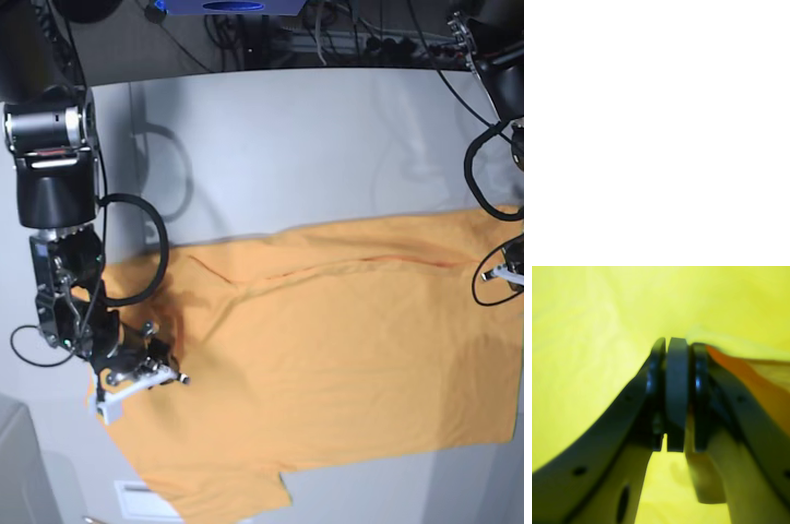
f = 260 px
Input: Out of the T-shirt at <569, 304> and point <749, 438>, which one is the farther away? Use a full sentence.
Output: Between the T-shirt at <569, 304> and point <749, 438>, the greater distance from the camera belongs to the T-shirt at <569, 304>.
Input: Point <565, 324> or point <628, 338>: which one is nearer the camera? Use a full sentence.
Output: In the depth comparison of point <565, 324> and point <628, 338>, the closer one is point <628, 338>.
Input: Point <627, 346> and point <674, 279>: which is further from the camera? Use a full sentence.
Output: Of point <627, 346> and point <674, 279>, the more remote from the camera is point <627, 346>.
